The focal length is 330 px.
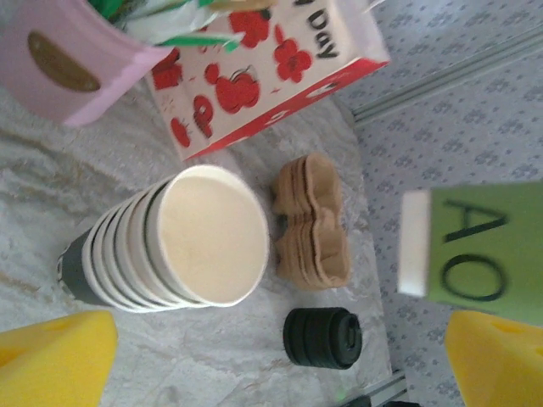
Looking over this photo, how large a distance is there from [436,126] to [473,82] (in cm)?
13.9

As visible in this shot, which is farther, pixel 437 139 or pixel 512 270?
pixel 437 139

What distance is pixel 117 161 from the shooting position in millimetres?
379

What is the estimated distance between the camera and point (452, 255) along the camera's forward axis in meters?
0.166

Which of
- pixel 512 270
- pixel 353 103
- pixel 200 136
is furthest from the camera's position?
pixel 353 103

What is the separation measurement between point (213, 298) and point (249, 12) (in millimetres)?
273

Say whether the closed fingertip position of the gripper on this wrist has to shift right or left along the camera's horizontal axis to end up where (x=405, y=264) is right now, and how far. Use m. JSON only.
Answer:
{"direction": "right", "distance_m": 0.069}

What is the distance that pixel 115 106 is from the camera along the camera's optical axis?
0.394 metres

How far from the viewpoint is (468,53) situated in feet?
2.745

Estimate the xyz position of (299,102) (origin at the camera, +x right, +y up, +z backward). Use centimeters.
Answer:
(2.7, 11.8, -38.5)

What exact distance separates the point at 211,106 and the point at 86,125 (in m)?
0.138

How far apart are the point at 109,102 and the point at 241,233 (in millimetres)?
202

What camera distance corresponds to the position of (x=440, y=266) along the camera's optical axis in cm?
16.9

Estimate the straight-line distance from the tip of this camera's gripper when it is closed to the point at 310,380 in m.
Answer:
0.522

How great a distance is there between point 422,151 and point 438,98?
0.153m

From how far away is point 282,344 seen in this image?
1.688 feet

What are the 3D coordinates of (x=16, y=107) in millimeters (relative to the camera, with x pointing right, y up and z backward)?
(-246, 92, -313)

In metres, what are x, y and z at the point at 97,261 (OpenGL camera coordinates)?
(-0.116, -0.038, -0.216)

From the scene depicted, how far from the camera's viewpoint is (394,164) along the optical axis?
0.960 metres

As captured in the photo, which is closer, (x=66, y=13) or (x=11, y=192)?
(x=66, y=13)

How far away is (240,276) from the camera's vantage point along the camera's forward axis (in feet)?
0.749

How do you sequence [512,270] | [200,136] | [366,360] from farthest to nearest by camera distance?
[366,360] > [200,136] > [512,270]

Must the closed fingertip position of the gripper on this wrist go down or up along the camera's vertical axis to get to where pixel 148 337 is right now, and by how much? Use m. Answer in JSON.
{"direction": "down", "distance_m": 0.108}

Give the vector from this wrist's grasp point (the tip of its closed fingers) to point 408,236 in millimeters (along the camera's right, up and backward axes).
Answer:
(71, 17, -87)

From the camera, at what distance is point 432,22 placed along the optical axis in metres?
0.734

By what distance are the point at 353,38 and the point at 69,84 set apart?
0.249 metres
